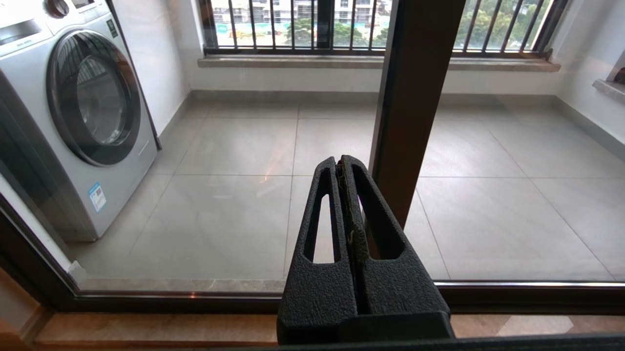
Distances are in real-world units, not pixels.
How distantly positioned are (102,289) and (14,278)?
0.238 metres

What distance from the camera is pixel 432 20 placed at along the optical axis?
1.441ft

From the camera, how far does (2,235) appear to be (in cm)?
81.4

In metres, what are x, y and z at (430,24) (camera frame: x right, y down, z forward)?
(0.167, -0.219, 0.443)

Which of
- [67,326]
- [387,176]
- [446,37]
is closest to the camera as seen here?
[446,37]

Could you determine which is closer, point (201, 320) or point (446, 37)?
point (446, 37)

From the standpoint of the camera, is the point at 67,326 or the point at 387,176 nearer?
the point at 387,176

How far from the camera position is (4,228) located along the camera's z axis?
2.661 ft

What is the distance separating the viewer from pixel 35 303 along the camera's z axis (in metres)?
0.955

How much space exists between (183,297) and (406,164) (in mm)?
825

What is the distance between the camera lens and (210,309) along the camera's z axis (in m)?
1.013

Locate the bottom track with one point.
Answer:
[195, 298]

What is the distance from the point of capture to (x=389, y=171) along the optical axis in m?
0.616

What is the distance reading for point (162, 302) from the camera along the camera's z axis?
101.5cm

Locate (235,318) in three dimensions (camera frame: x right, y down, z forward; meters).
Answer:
(-0.254, 0.458, 1.015)

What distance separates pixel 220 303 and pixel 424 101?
863mm

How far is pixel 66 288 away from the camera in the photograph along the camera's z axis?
99.5 centimetres

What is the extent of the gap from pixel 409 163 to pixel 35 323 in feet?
3.890
